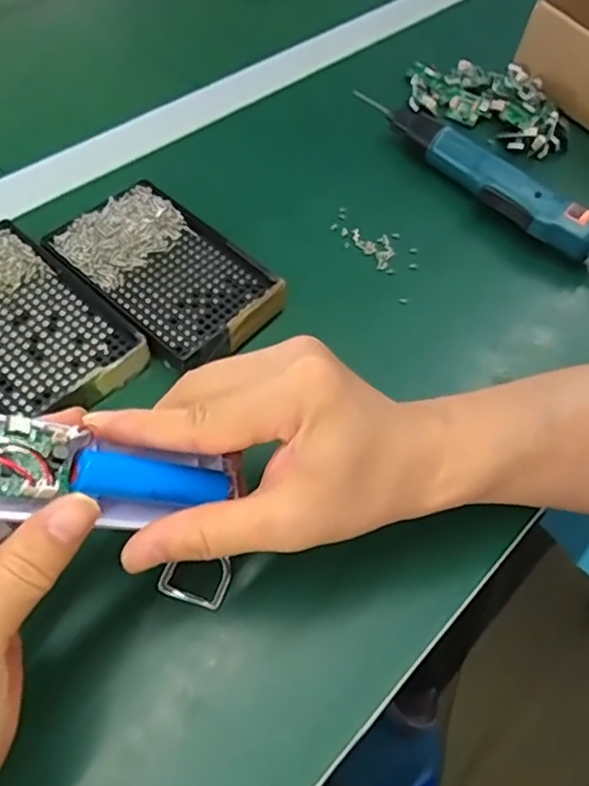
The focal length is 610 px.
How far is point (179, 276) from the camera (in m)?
0.391
